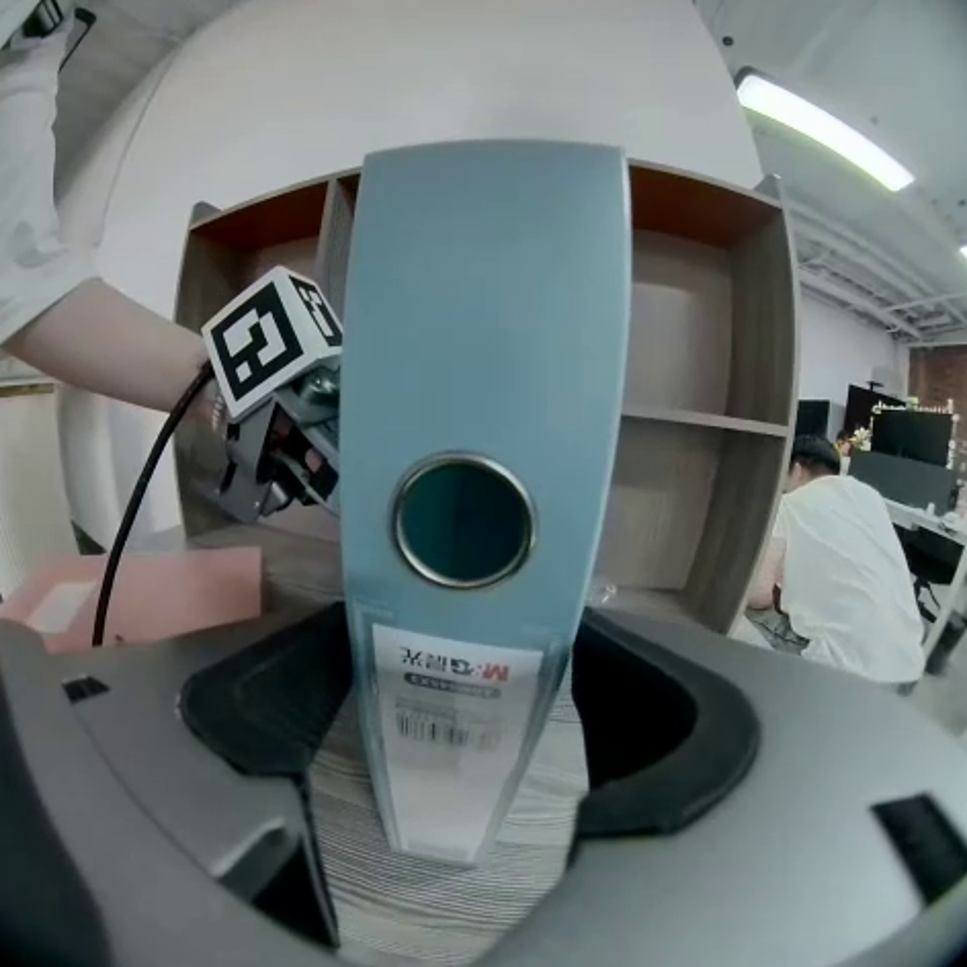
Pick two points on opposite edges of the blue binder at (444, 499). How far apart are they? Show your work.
Actual span: about 6.0 cm
Edges: (339, 493), (603, 509)
Span in the image = sqrt((603 - 339)^2 + (509 - 493)^2) = 264 px
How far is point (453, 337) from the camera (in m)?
0.063
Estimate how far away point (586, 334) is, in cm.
5.9
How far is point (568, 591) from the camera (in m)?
0.065
